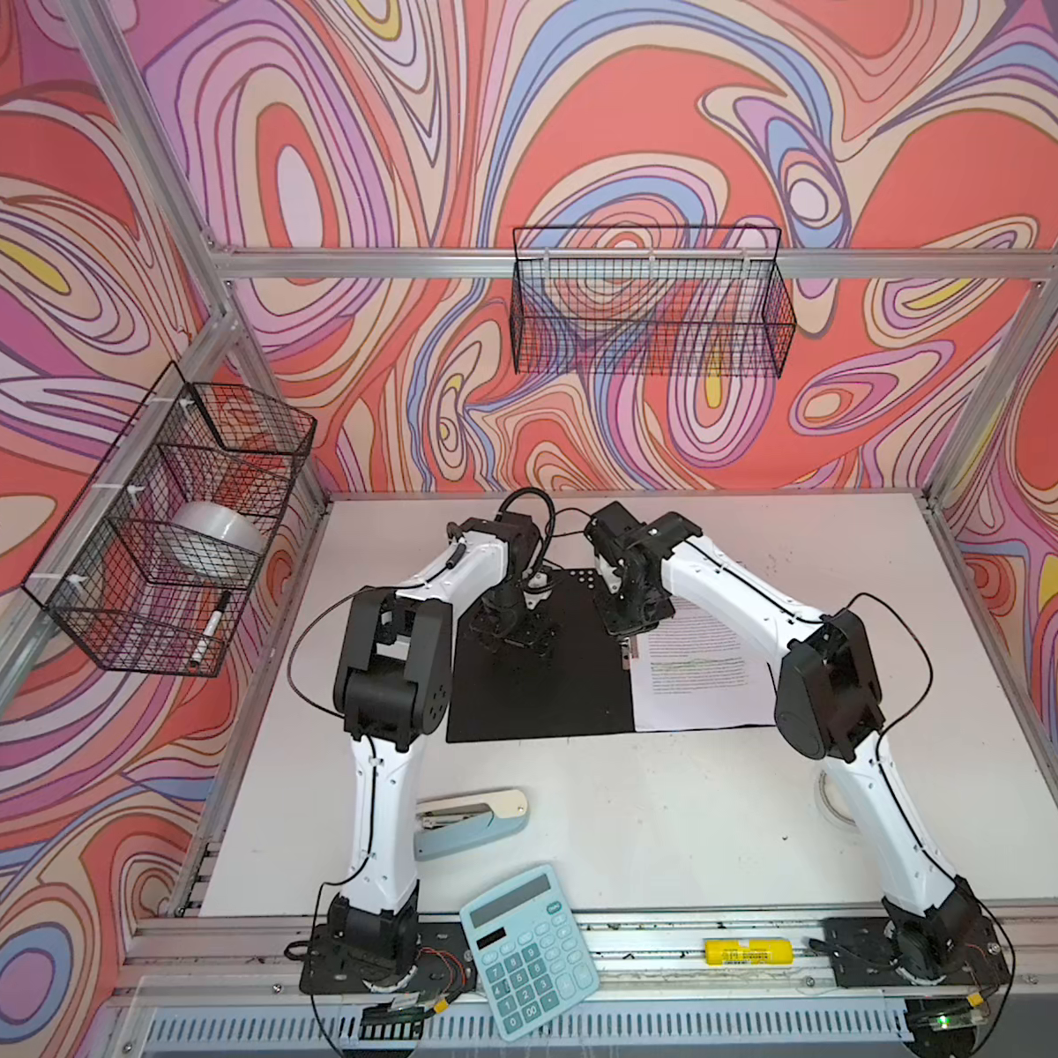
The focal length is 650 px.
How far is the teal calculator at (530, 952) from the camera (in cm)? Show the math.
Edges: (480, 971), (580, 933)
True span ≈ 11.7 cm
Span in the image = sqrt((580 - 480)^2 + (971 - 933)^2) = 107 px
Distance from the camera = focal length * true span / span in the image = 650 * 11.7 / 107 = 71.1 cm
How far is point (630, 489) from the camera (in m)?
1.284
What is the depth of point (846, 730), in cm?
61.7
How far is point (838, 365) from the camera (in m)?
1.079
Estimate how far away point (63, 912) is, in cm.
66.8
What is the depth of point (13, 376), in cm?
62.0
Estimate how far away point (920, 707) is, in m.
0.609
